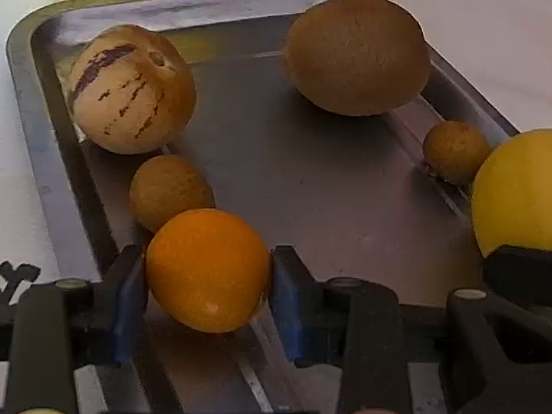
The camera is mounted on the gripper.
Width of the striped fruit at (131, 96) greater than 2 centimetres? Answer in JSON.
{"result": true}
Can you tell how far the striped fruit at (131, 96) is from the camera, in cm? Answer in JSON.
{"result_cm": 19.5}
